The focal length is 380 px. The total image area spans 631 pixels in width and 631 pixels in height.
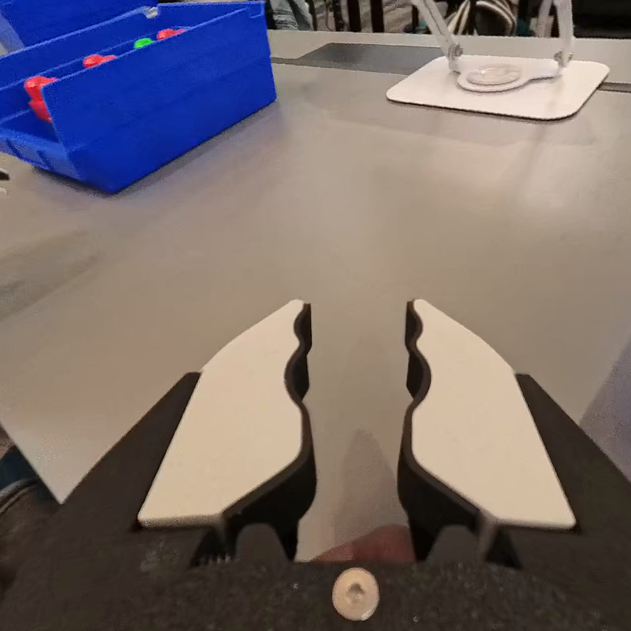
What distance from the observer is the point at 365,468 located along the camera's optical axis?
173 mm

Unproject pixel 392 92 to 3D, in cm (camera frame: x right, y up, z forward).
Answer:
(10.2, 27.9, 48.2)

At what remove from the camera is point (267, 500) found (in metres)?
0.066

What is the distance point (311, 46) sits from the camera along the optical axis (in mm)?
719

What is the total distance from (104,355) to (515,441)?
26.4 centimetres

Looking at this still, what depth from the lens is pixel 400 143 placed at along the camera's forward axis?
39.3cm

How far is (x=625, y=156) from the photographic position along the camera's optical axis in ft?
0.977

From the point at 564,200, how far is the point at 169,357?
0.309m

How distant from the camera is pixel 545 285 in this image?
223 mm

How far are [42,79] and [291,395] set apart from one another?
57.3 centimetres

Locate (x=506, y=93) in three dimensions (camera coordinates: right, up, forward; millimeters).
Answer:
(220, 251, 419)

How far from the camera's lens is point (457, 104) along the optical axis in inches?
16.70

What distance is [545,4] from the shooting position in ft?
6.764

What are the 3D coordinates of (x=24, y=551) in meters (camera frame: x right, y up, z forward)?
(-0.177, -0.147, 0.251)

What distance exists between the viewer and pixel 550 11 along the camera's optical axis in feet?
6.818
